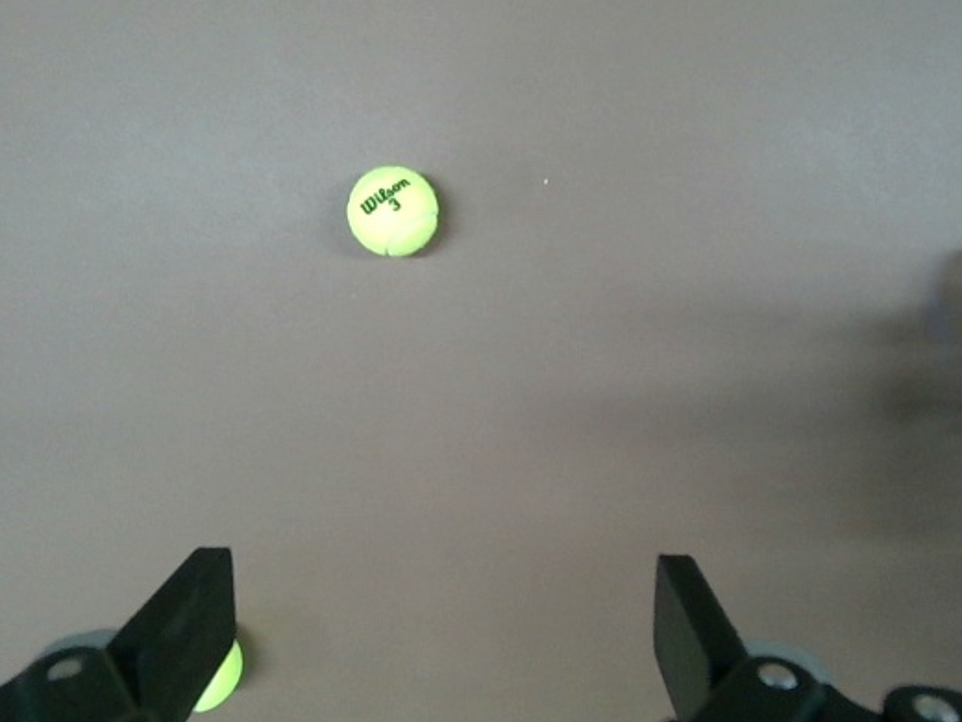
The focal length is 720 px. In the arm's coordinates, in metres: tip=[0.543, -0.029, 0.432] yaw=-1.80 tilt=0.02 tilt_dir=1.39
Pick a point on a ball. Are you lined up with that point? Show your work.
Ball: pixel (393, 211)
Going straight down, the gripper lands at: (490, 350)
Gap right in the image: about -0.067 m
Gap up in the image: about 0.113 m
Image right, in the arm's axes = (cos(yaw), sin(yaw)) = (cos(-1.80), sin(-1.80)) = (-0.227, -0.974)
Image up, in the arm's axes = (-sin(yaw), cos(yaw)) = (0.974, -0.227)
Move = gap right * image right + gap up * image up = -0.067 * (-0.227, -0.974) + 0.113 * (0.974, -0.227) = (0.125, 0.040) m
New position = tip + move = (0.543, -0.029) + (0.125, 0.040) = (0.668, 0.011) m
Length of the move = sqrt(0.125^2 + 0.040^2) = 0.131 m
Lined up (within 0.02 m)? 0.131 >= 0.02, so no
